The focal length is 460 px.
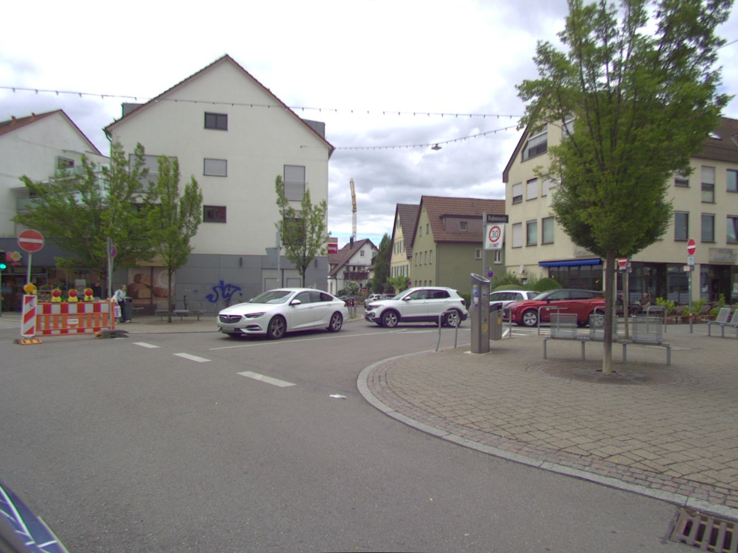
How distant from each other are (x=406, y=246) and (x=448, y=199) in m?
7.66

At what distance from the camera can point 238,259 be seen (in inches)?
1113

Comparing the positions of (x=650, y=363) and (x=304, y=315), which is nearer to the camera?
(x=650, y=363)

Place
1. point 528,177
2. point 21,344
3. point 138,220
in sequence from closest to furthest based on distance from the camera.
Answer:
point 21,344, point 138,220, point 528,177

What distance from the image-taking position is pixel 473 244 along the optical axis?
42811mm

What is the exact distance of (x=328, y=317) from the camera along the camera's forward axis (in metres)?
14.9

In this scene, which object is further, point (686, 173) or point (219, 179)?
point (219, 179)

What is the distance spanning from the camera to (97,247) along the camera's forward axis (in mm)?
23414

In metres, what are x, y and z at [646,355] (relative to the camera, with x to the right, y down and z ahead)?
(6.02, 1.66, 9.91)

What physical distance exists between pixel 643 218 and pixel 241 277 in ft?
79.8

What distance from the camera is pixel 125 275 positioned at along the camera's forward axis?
2678 centimetres

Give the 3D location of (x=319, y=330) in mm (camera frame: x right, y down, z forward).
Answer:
(-1552, 1639, 14528)

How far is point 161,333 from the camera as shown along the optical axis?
50.3ft

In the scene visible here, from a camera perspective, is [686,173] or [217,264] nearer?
[686,173]

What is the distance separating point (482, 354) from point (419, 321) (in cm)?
773

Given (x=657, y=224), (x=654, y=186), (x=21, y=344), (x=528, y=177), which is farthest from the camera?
(x=528, y=177)

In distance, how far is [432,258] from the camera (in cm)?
4334

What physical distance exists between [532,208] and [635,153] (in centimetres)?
2585

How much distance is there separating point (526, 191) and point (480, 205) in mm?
14388

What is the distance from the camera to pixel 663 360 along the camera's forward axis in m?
8.92

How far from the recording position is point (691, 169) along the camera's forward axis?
23.5ft

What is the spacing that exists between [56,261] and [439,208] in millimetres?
32156

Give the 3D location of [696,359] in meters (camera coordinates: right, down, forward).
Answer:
(6.53, 1.61, 9.09)
